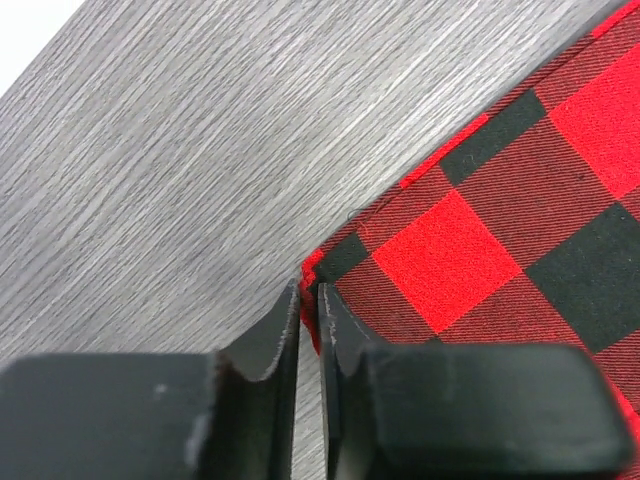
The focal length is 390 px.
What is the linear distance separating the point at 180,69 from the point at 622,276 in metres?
0.185

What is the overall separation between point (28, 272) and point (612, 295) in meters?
0.239

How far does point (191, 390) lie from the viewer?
35 mm

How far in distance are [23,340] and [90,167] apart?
0.283 ft

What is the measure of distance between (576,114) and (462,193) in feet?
0.154

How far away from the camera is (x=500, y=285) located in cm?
14.5

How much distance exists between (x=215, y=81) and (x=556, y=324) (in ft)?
0.527

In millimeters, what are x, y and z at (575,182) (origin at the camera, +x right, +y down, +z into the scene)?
(90, -21, 138)

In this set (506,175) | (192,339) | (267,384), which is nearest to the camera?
(267,384)

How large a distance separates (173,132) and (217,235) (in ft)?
0.151

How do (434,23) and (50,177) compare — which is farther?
(50,177)

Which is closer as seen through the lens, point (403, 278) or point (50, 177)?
point (403, 278)

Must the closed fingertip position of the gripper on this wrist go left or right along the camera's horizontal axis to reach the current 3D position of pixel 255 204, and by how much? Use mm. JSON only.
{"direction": "left", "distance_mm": 23}

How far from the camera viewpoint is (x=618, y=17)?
0.439 feet

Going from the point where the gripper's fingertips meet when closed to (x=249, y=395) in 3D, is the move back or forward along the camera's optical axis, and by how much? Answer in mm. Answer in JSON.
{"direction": "back", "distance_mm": 103}

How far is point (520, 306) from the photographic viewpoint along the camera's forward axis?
0.473 ft

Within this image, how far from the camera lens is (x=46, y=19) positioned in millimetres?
163

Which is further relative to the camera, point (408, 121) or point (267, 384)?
point (408, 121)

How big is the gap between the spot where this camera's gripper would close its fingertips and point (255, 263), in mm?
27

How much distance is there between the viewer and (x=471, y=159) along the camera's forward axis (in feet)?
0.470

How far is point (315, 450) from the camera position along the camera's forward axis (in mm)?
161

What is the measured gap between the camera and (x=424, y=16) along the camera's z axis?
144mm

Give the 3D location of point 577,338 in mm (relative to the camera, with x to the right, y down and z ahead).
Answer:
(94, 35, 142)

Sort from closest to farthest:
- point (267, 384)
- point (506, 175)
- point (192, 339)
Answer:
point (267, 384), point (506, 175), point (192, 339)

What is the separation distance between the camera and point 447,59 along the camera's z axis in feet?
0.472

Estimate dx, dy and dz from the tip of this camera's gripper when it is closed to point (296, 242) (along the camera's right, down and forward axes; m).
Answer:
(-0.006, -0.018, 0.007)

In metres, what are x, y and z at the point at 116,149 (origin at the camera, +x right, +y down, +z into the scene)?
(-0.087, -0.039, 0.165)
